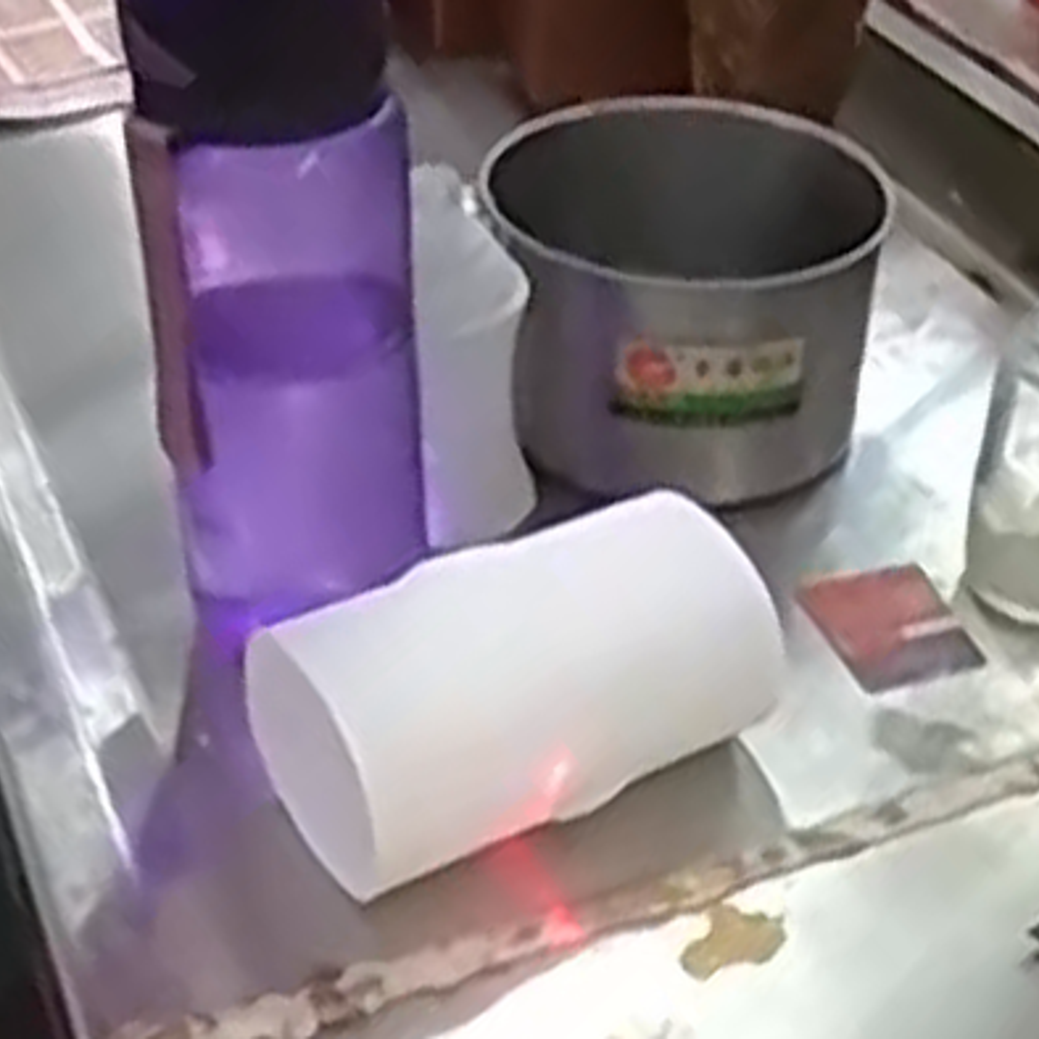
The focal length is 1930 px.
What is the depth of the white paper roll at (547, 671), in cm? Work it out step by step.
Edges: (272, 786), (768, 590)
Actual size ≈ 14.4 cm
Size in the image = sqrt((768 - 272)^2 + (786 - 590)^2) = 533 px
Depth = focal length * actual size / size in the image = 1930 * 14.4 / 533 = 52.1 cm
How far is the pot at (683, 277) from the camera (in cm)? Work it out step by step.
Edges: (475, 198), (891, 198)
Actual size ≈ 14.5 cm
Size in the image = 891 - 475 = 416 px
Depth = focal length * actual size / size in the image = 1930 * 14.5 / 416 = 67.3 cm
